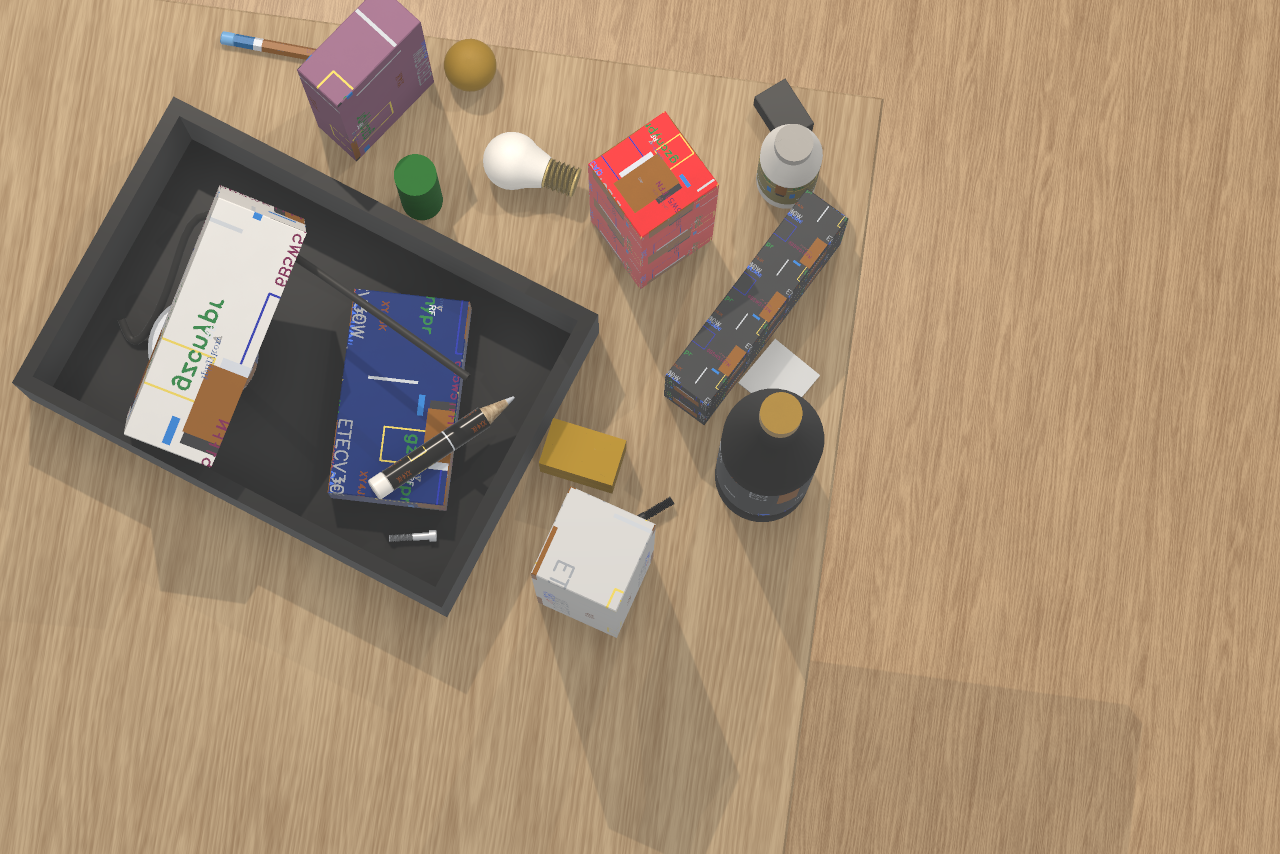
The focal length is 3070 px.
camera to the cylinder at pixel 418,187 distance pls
241 centimetres

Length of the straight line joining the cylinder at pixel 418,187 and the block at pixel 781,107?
31 centimetres

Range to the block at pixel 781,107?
248 centimetres

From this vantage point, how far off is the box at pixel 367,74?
234 centimetres

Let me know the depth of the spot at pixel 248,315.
232 centimetres

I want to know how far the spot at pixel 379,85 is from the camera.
238 centimetres

